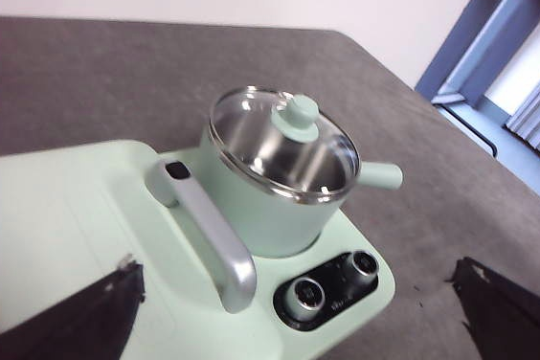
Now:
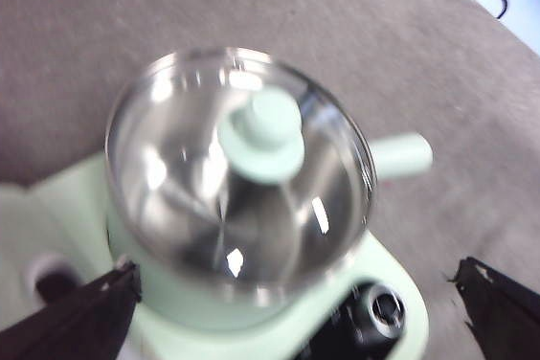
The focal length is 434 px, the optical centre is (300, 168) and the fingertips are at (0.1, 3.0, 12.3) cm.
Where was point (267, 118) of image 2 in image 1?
[301, 105]
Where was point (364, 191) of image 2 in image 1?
[352, 168]
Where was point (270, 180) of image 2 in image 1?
[299, 140]
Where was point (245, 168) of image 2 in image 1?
[285, 133]
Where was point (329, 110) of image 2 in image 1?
[335, 129]
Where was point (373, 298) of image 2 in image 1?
[356, 255]
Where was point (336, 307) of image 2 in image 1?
[329, 260]
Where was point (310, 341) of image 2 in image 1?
[309, 271]
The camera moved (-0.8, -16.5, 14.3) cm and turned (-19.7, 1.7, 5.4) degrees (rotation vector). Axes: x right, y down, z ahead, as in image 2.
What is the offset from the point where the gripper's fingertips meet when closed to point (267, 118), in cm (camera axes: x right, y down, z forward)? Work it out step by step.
In image 1: (301, 105)
Lens distortion: small
Without the rotation = (301, 105) rotated by (19.7, -1.7, -5.4) degrees = (273, -61)
Shift in y = -61 - 118 = -179 px
Pixels from centre = -61 - 168 = -229 px
Depth = (focal length · move down - pixels from centre · move ahead) / shift = (434 · (-16.5) - (-229) · 14.3) / (-179) = (-7161 - (-3274.7)) / (-179) = -3886.3 / (-179) = 21.7 cm
Right of the camera = (x - centre x) · depth / focal length = (267 - 300) · 21.7 / 434 = -1.7 cm
Down from the camera = (y - centre y) · depth / focal length = (118 - 168) · 21.7 / 434 = -2.5 cm
Offset = (right, down, depth) - fingertips = (-1.7, -2.5, 21.7) - (0.1, 3.0, 12.3) = (-1.8, -5.5, 9.4) cm
Between the fingers? no
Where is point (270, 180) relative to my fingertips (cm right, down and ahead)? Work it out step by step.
In image 1: (299, 140)
Lens distortion: small
Without the rotation = (299, 140) rotated by (19.7, -1.7, -5.4) degrees = (275, -19)
Shift in y = -19 - 180 = -199 px
Pixels from centre = -19 - 168 = -187 px
Depth = (focal length · move down - pixels from centre · move ahead) / shift = (434 · (-16.5) - (-187) · 14.3) / (-199) = (-7161 - (-2674.1)) / (-199) = -4486.9 / (-199) = 22.5 cm
Right of the camera = (x - centre x) · depth / focal length = (270 - 300) · 22.5 / 434 = -1.6 cm
Down from the camera = (y - centre y) · depth / focal length = (180 - 168) · 22.5 / 434 = 0.6 cm
Offset = (right, down, depth) - fingertips = (-1.6, 0.6, 22.5) - (0.1, 3.0, 12.3) = (-1.7, -2.4, 10.2) cm
Between the fingers? no
